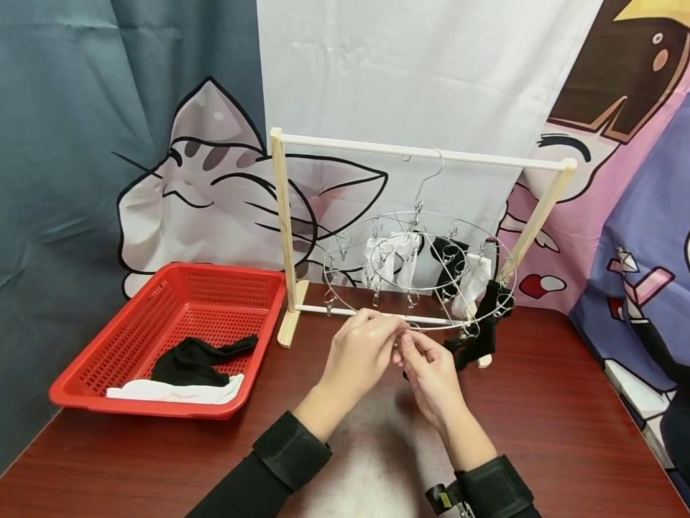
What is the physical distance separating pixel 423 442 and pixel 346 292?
424mm

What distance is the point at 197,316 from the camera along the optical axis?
31.04 inches

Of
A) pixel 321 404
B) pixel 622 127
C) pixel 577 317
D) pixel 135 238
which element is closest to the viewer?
pixel 321 404

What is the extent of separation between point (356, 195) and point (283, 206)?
203mm

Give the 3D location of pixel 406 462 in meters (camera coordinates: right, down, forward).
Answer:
(0.100, 0.360, 0.542)

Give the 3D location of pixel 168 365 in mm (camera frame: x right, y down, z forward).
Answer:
(-316, 212, 645)

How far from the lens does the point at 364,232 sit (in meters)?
0.804

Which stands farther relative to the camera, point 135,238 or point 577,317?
point 577,317

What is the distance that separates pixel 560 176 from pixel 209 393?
0.642 m

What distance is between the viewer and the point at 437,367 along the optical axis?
43.8cm

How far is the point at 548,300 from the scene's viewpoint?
2.824 feet

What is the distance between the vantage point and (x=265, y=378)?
2.179ft

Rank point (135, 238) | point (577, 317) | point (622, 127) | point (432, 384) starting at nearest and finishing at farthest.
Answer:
point (432, 384) < point (622, 127) < point (135, 238) < point (577, 317)

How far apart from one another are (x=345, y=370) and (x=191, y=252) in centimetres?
63.7

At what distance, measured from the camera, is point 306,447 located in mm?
360

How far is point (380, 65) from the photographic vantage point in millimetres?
558

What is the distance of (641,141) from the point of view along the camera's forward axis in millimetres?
558

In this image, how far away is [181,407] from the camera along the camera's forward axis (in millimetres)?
510

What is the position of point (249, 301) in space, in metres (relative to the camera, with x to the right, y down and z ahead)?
(-0.219, 0.109, 0.818)

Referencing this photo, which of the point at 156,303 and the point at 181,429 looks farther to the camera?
the point at 156,303

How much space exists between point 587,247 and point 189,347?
2.686ft

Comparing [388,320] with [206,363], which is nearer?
[388,320]

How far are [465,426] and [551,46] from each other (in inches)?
24.42
